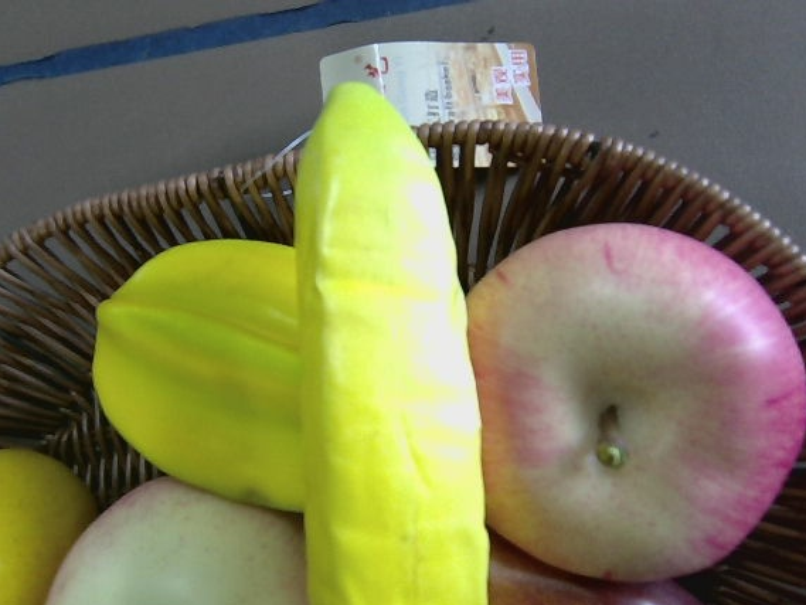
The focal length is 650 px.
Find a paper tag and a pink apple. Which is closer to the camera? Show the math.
Paper tag: at (435, 81), depth: about 21.4 cm
Pink apple: at (642, 383), depth: about 13.3 cm
Comparison: 13.3 < 21.4
Answer: pink apple
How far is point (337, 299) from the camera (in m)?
0.13
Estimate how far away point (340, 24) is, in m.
0.24
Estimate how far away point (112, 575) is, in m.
0.16
